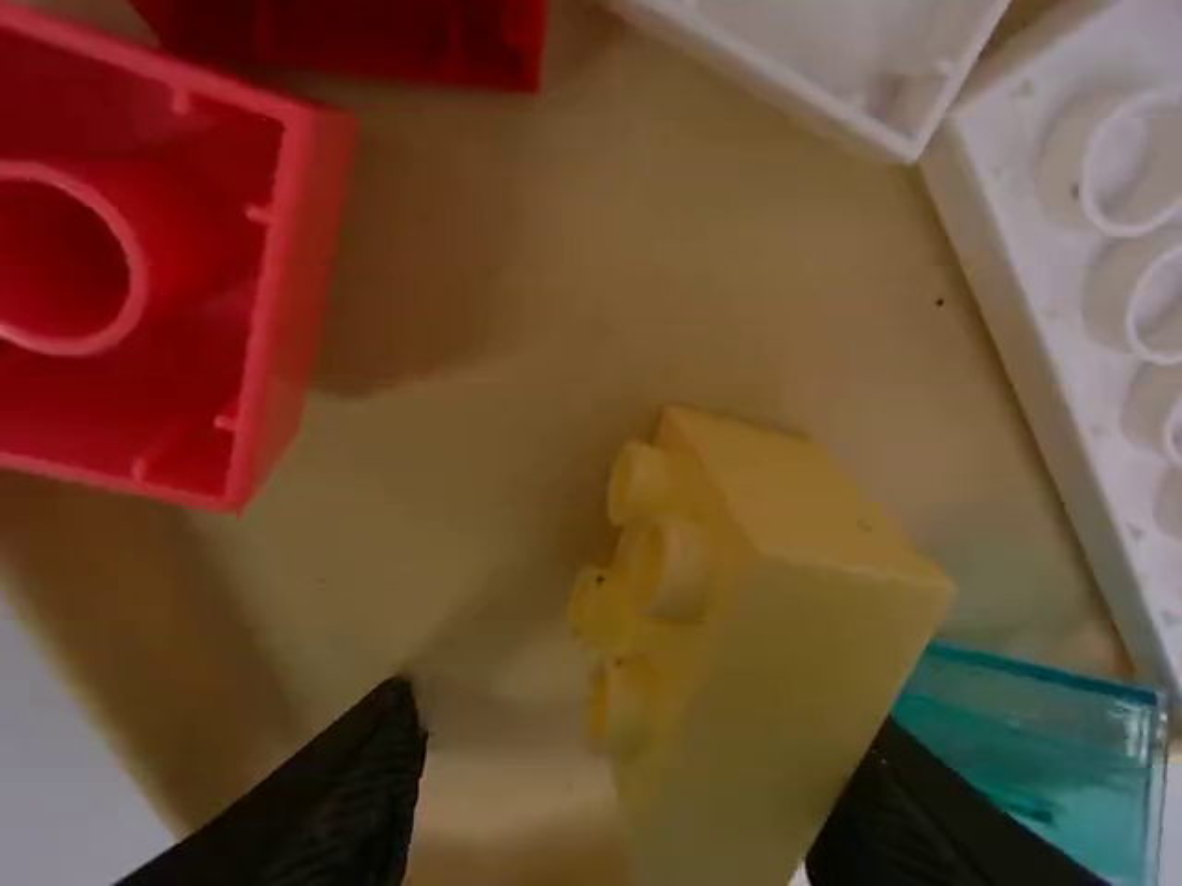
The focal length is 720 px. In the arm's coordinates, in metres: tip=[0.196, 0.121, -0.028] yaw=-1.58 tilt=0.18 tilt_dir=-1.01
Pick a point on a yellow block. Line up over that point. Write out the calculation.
Yellow block: at (776, 611)
Spot straight below the gripper: (610, 711)
Offset right in the image ≈ 0.011 m
Offset up in the image ≈ 0.032 m
Image right, in the arm's axes = (cos(yaw), sin(yaw)) = (cos(-1.58), sin(-1.58)) = (-0.009, -1.000)
Image up, in the arm's axes = (-sin(yaw), cos(yaw)) = (1.000, -0.009)
Move = offset right · image right + offset up · image up = 0.011 · (-0.009, -1.000) + 0.032 · (1.000, -0.009) = (0.032, -0.011) m
New position = tip + move = (0.196, 0.121) + (0.032, -0.011) = (0.228, 0.110) m
Length of the move = √(0.032² + (-0.011)²) = 0.034 m
Lined up before moving (within 0.02 m)? 0.034 ≥ 0.02, so no
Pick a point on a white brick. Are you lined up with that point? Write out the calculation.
White brick: at (1090, 314)
Spot straight below the gripper: (610, 711)
Offset right in the image ≈ 0.049 m
Offset up in the image ≈ 0.052 m
Image right, in the arm's axes = (cos(yaw), sin(yaw)) = (cos(-1.58), sin(-1.58)) = (-0.009, -1.000)
Image up, in the arm's axes = (-sin(yaw), cos(yaw)) = (1.000, -0.009)
Move = offset right · image right + offset up · image up = 0.049 · (-0.009, -1.000) + 0.052 · (1.000, -0.009) = (0.052, -0.049) m
New position = tip + move = (0.196, 0.121) + (0.052, -0.049) = (0.248, 0.072) m
Length of the move = √(0.052² + (-0.049)²) = 0.071 m
Lined up (within 0.02 m)? 0.071 ≥ 0.02, so no
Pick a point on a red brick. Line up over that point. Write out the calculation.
Red brick: at (279, 277)
Spot straight below the gripper: (610, 711)
Offset right in the image ≈ -0.026 m
Offset up in the image ≈ 0.059 m
Image right, in the arm's axes = (cos(yaw), sin(yaw)) = (cos(-1.58), sin(-1.58)) = (-0.009, -1.000)
Image up, in the arm's axes = (-sin(yaw), cos(yaw)) = (1.000, -0.009)
Move = offset right · image right + offset up · image up = -0.026 · (-0.009, -1.000) + 0.059 · (1.000, -0.009) = (0.059, 0.025) m
New position = tip + move = (0.196, 0.121) + (0.059, 0.025) = (0.255, 0.146) m
Length of the move = √(0.059² + 0.025²) = 0.064 m
Lined up before moving (within 0.02 m)? 0.064 ≥ 0.02, so no
